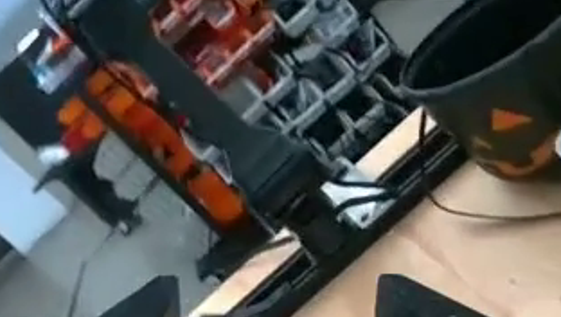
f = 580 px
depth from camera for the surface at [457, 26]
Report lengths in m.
around 0.59 m
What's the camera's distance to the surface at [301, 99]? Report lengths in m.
around 2.21 m
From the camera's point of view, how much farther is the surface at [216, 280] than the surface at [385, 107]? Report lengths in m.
around 0.56 m
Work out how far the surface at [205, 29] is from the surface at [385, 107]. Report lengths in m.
around 0.74 m
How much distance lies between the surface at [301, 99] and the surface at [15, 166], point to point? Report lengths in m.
around 2.77 m
